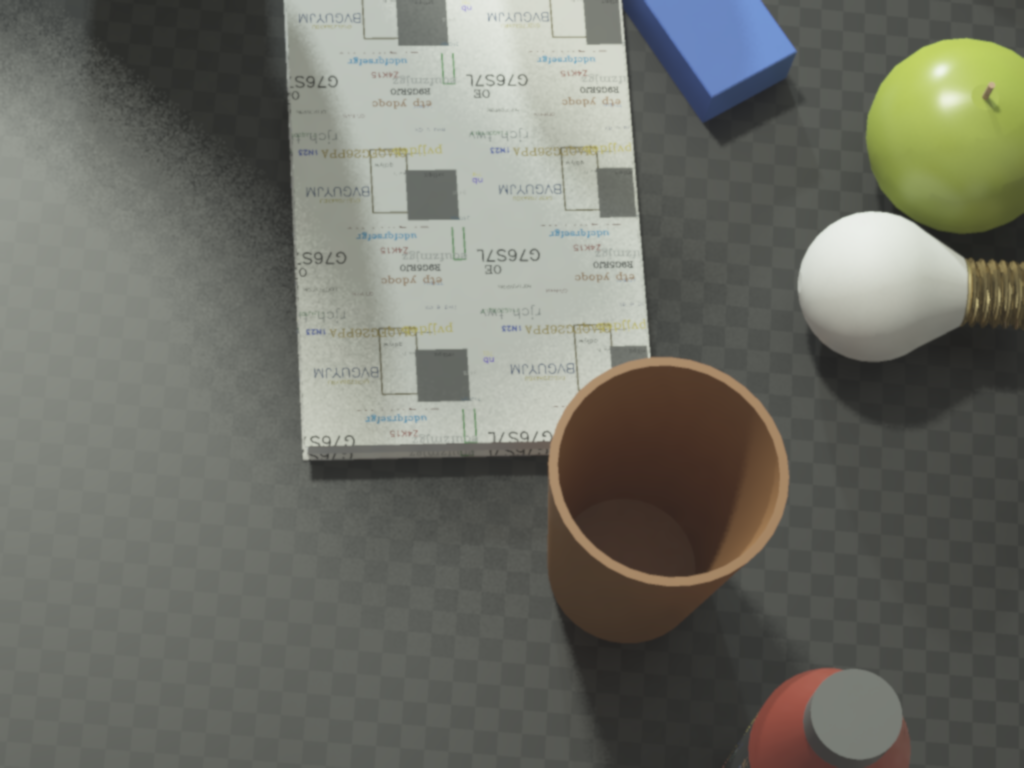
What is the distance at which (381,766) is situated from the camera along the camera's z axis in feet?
3.829

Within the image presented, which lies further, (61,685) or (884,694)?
(61,685)

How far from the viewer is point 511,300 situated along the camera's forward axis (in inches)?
48.02

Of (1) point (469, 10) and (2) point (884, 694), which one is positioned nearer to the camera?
(2) point (884, 694)

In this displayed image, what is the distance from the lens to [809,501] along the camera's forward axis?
1.220 m

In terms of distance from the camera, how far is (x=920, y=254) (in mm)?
1203

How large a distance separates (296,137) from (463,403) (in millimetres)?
122

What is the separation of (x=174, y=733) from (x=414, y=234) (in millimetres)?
207

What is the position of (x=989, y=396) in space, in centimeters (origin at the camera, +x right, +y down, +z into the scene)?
(18.0, 0.5, 124.3)

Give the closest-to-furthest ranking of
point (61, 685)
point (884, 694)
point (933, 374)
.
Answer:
point (884, 694) → point (61, 685) → point (933, 374)

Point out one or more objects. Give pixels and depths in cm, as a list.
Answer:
- bottle (827, 725): 105.7 cm
- cup (658, 494): 120.0 cm

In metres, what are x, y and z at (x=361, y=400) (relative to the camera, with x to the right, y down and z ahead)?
(-0.055, 0.006, 1.199)

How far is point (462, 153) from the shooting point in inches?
48.78

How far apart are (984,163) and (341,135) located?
0.785 feet

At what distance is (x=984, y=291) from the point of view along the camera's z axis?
1.218 metres

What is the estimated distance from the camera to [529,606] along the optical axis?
1.194m

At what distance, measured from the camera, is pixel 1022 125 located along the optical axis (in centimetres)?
121.3

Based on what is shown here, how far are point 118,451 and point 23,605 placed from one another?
2.64 inches
